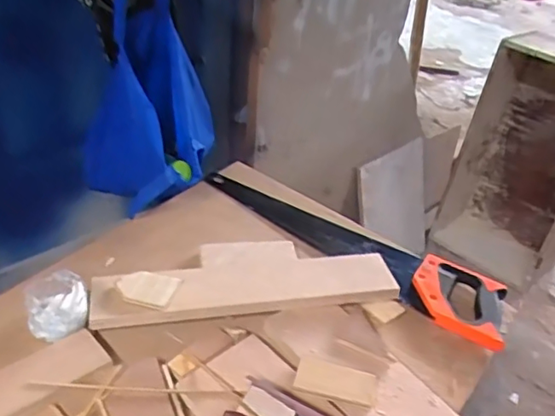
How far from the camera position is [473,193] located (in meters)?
2.317

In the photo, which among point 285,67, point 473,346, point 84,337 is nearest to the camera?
point 84,337

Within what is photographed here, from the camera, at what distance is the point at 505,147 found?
221.3 centimetres

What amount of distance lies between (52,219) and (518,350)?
55.83 inches

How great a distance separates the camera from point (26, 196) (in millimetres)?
1011

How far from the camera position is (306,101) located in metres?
1.532

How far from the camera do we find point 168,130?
0.932 m

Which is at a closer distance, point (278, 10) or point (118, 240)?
point (118, 240)

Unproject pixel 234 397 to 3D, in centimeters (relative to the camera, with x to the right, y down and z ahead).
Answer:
(-4.7, 20.6, 63.5)

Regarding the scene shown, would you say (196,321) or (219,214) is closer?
(196,321)

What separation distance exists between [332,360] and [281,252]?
0.202m

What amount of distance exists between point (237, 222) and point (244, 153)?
466 millimetres

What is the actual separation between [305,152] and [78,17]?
33.60 inches

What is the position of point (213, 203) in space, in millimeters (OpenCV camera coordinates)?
(-104, -8, 949)

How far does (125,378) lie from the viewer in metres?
0.647

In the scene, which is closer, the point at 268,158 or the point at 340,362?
the point at 340,362

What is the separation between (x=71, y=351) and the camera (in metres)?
0.670

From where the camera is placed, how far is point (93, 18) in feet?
2.740

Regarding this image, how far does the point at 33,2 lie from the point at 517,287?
5.929 feet

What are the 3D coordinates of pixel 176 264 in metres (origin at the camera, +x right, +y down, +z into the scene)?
(-0.139, 0.078, 0.810)

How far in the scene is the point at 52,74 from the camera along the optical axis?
3.026ft

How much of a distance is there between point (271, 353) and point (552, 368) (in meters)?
1.405

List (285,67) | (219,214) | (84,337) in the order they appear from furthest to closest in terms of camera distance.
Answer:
(285,67), (219,214), (84,337)
